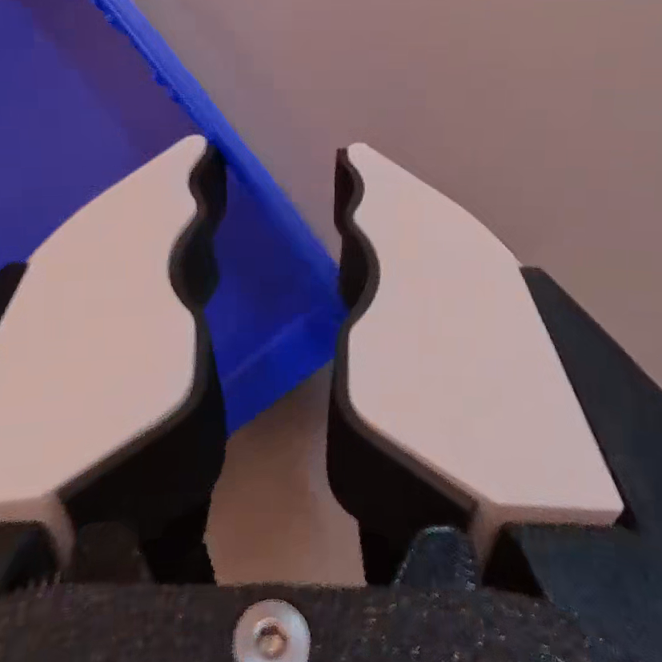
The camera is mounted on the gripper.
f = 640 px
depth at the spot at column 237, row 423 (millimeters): 189
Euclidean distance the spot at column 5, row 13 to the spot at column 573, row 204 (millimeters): 210
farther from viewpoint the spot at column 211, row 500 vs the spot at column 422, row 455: spot at column 211, row 500
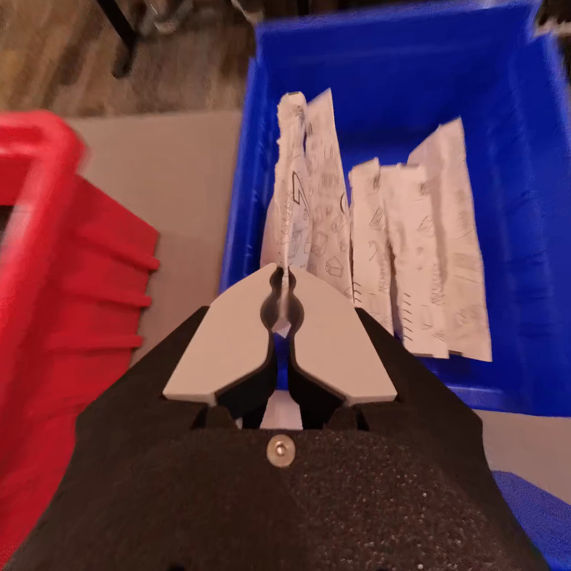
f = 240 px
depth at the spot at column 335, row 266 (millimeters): 164
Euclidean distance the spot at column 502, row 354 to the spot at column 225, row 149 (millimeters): 289
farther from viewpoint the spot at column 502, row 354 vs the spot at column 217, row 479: spot at column 502, row 354
